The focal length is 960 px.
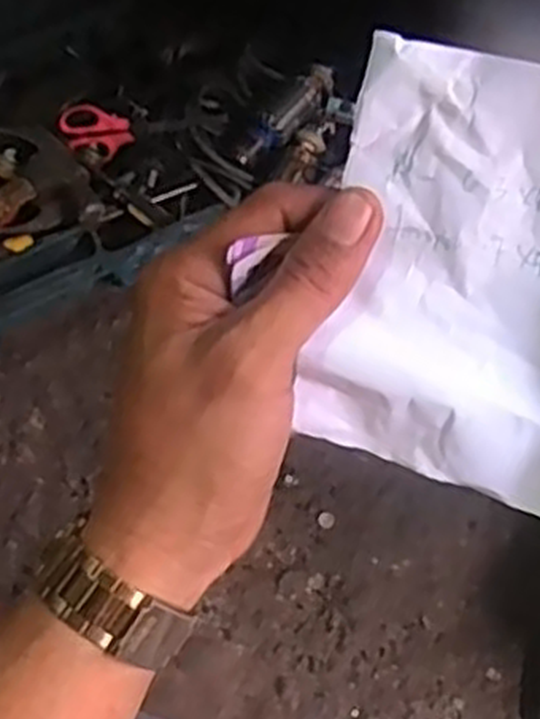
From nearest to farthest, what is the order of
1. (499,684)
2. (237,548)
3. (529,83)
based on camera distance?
(529,83) → (237,548) → (499,684)

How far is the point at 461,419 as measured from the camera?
0.298 meters

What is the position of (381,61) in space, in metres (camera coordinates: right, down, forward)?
(0.032, -0.086, 0.280)

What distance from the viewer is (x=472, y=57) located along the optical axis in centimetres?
27.7

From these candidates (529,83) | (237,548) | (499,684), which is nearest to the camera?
(529,83)

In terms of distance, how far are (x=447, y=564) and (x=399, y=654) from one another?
0.088 m

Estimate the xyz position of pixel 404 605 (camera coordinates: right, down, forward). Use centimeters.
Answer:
(11.4, 21.0, 80.7)

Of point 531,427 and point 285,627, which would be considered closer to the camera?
point 531,427

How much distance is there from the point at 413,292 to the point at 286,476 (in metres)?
0.588

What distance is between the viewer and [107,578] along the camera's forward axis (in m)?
0.290

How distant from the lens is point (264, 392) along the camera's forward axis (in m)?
0.283

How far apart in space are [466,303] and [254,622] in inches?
22.56

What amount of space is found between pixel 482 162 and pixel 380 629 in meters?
0.589

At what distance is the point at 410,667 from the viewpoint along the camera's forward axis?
2.559 ft

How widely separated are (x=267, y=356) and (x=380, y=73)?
0.290ft

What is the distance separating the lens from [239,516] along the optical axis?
0.300 metres

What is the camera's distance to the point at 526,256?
0.965ft

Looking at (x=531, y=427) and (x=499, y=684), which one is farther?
(x=499, y=684)

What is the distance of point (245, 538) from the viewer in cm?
31.6

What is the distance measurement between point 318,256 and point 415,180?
3.8 cm

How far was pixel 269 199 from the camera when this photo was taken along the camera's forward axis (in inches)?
11.82

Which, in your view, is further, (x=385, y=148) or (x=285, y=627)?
(x=285, y=627)

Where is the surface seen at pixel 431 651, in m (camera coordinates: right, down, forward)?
(0.134, 0.242, 0.784)
